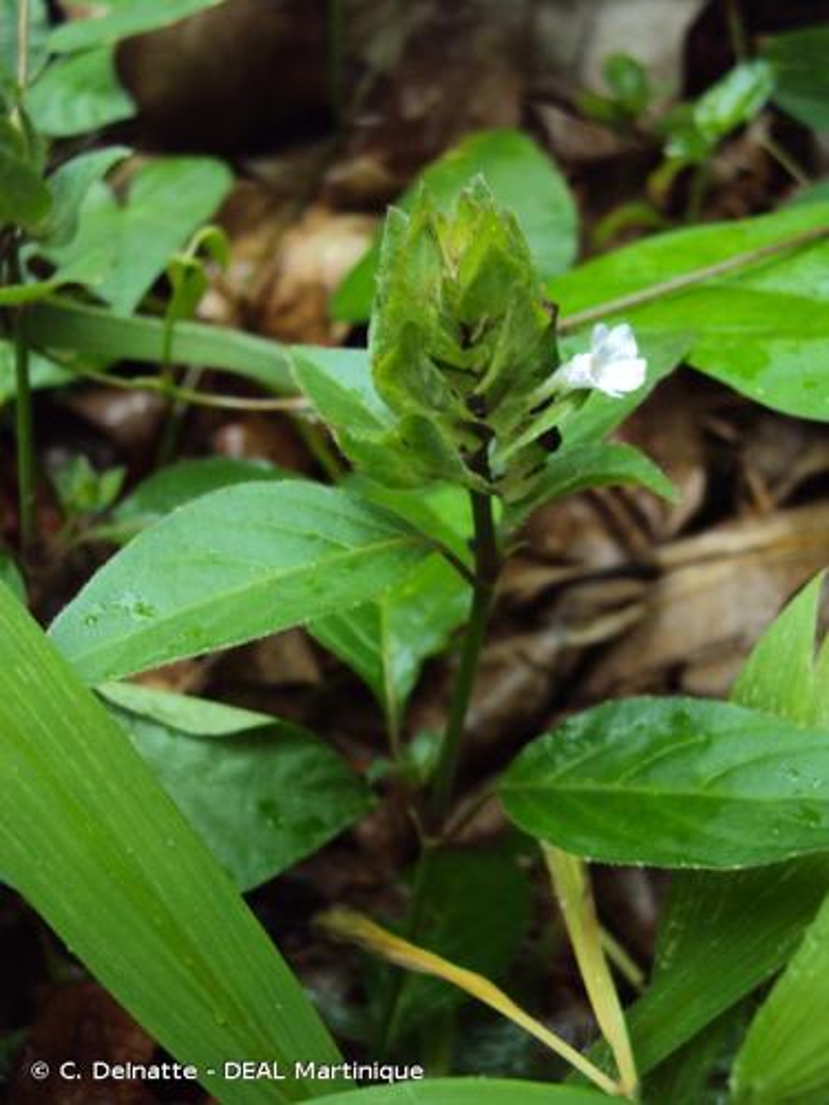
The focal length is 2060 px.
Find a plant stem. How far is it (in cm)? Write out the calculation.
Location: (454, 730)
Edges: (383, 1053), (489, 496)
Apparent span = √((489 - 383)² + (1053 - 496)²) = 567 px
True span ≈ 10.0 cm
Depth = focal length · true span / apparent span = 2060 · 10.0 / 567 = 36.3 cm
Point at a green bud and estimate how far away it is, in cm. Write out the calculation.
Location: (463, 343)
Edges: (425, 193), (480, 487)
Apparent span = √((480 - 425)² + (487 - 193)²) = 299 px
True span ≈ 4.8 cm
Depth = focal length · true span / apparent span = 2060 · 4.8 / 299 = 33.1 cm
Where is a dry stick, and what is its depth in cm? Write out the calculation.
Location: (591, 958)
Edges: (551, 845), (633, 1095)
Apparent span = √((633 - 551)² + (1095 - 845)²) = 263 px
True span ≈ 4.9 cm
Depth = focal length · true span / apparent span = 2060 · 4.9 / 263 = 38.4 cm
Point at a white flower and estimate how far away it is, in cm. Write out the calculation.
Location: (606, 363)
Edges: (558, 383), (637, 350)
Apparent span = √((637 - 558)² + (383 - 350)²) = 86 px
True span ≈ 1.4 cm
Depth = focal length · true span / apparent span = 2060 · 1.4 / 86 = 33.5 cm
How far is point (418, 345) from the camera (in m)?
0.326
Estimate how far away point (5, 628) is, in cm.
33.2
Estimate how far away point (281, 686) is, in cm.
51.4
